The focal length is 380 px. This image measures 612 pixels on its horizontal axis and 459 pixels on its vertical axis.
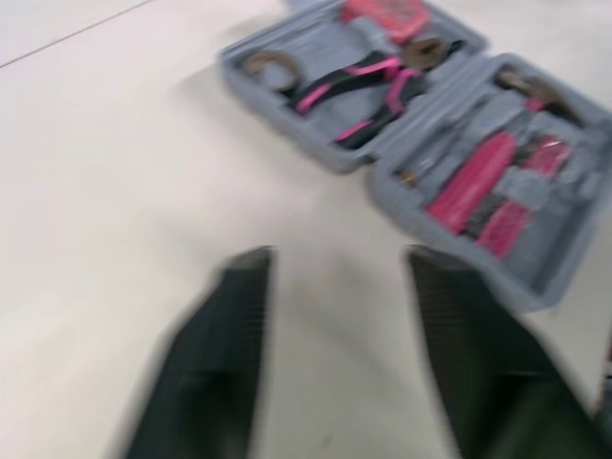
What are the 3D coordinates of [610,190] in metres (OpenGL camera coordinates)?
(0.198, 0.023, -0.241)

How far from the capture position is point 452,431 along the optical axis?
71mm

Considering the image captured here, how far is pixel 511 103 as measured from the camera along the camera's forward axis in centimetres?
27.0

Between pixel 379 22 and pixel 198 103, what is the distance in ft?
0.531

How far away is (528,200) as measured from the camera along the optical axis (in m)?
0.223

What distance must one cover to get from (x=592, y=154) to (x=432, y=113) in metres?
0.125

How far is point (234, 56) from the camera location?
0.814 ft

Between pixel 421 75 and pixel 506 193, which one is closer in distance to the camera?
pixel 506 193

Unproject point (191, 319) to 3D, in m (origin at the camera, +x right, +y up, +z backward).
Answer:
(-0.020, -0.016, -0.066)

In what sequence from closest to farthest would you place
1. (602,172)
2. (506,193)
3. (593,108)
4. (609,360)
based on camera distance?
1. (609,360)
2. (506,193)
3. (602,172)
4. (593,108)

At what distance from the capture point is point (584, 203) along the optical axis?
236 mm

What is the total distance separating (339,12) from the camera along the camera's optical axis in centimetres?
29.8

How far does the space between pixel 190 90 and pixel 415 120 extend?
14.5 cm

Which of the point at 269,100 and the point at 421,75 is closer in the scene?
the point at 269,100

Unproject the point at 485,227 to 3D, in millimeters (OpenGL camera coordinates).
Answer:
(100, 0, -210)

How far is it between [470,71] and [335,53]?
10.5 cm

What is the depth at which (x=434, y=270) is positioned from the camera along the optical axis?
8.1 cm

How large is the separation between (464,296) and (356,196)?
0.148 meters

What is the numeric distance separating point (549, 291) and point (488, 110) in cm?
13.5

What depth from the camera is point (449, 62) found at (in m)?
0.284

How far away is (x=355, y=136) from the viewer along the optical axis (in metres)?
0.226

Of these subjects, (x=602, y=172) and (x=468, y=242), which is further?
(x=602, y=172)

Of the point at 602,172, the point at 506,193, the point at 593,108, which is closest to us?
the point at 506,193
